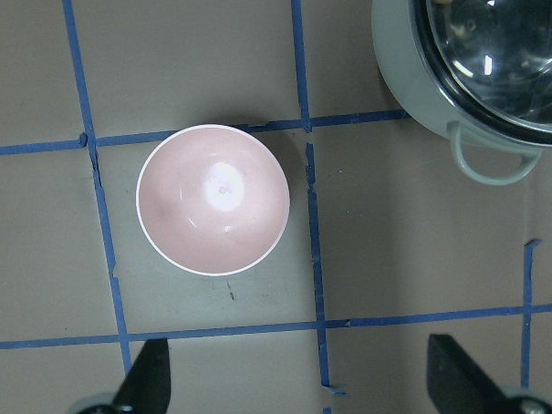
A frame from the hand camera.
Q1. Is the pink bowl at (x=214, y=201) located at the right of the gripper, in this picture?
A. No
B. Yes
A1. A

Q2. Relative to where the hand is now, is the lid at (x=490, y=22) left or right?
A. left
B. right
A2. B

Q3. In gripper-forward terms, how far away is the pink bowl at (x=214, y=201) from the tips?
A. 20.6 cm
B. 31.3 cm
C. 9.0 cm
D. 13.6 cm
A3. B

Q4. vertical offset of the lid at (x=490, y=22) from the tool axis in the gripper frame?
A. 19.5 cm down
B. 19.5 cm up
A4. B

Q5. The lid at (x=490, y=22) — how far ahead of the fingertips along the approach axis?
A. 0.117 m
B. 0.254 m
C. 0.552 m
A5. B

